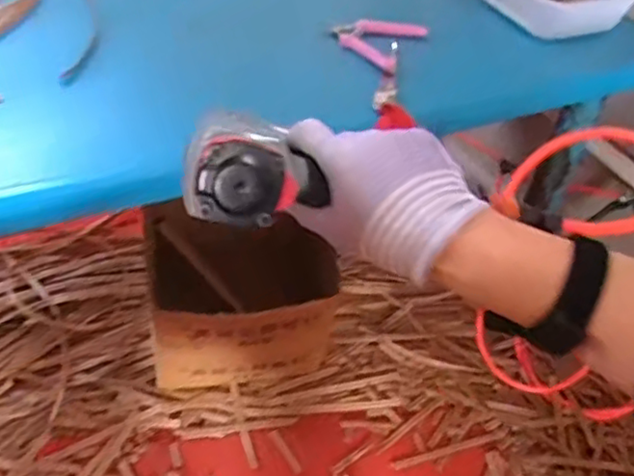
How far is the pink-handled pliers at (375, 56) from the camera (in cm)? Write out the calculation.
Edge pixels: (330, 32), (428, 32)
Actual size across the line of sight ≈ 13.5 cm
Apparent size = 428 − 330 = 98 px
Focal length ≈ 670 px
Distance from the camera = focal length × actual size / apparent size = 670 × 13.5 / 98 = 92.3 cm
